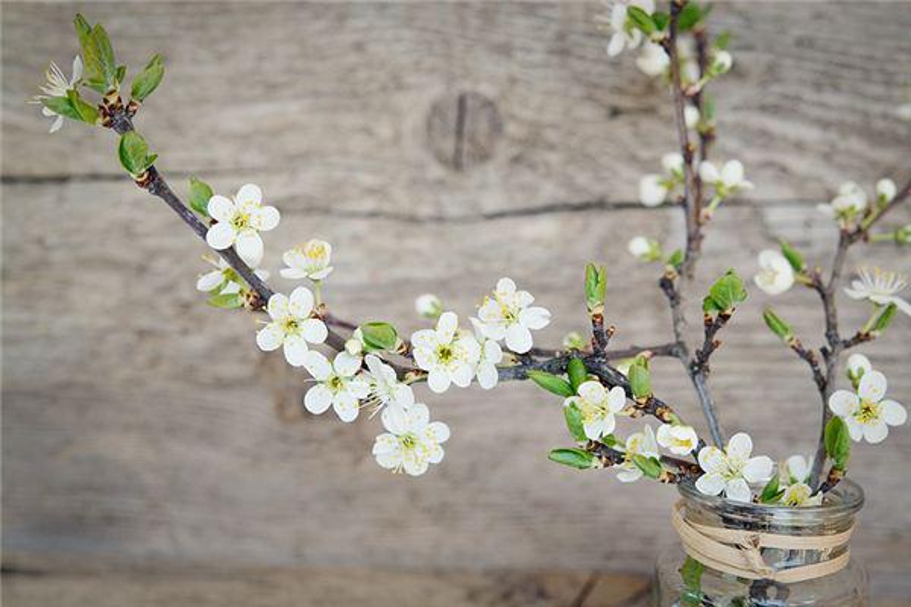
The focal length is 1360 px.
Q: Judging from the image, how far is the jar mouth located at x=829, y=506 from the white flower located at x=240, y=223? In centimeters, please. Number only.
A: 20.3
Q: Depth to the raffia ribbon located at x=750, y=547, please. In centimeters, please. Number only.
A: 42.3
Q: What's the distance to the jar mouth located at x=829, y=506 from the camera position? In centimeters, please. Number only.
A: 42.6
Q: What depth would a depth sensor at the camera report for the white flower located at x=240, y=223? In centimeters, please. Number only.
A: 41.2
Q: what's the real distance the surface at x=246, y=251 to the raffia ribbon located at x=750, y=547
In centimeters, please. Number only.
A: 18.1
Q: How far into the scene is the surface at x=246, y=251, counting from the camera? In centimeters, please. Number only.
A: 41.2
Q: What's the distance to the surface at x=605, y=396 from the camera position? In centimeters, please. Number only.
A: 41.3
